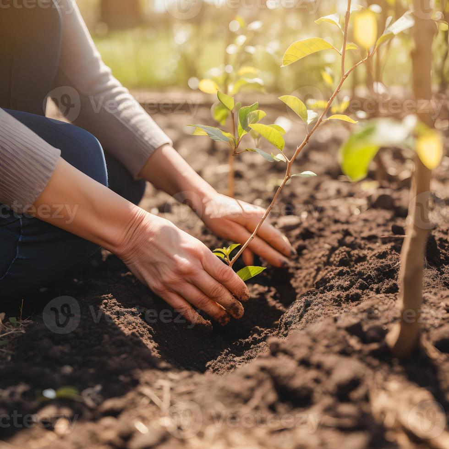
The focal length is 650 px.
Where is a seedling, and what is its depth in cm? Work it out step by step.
Position in the image: (233, 79)
Endpoints: (228, 194), (240, 17)
Apparent span = sqrt((240 - 228)^2 + (194 - 17)^2) = 177 px
Actual span ≈ 33.0 cm
Distance from the camera = focal length * actual span / apparent span = 650 * 33.0 / 177 = 121.2 cm
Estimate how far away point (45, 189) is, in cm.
89.3
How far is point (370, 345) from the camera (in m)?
0.758
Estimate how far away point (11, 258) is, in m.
0.947
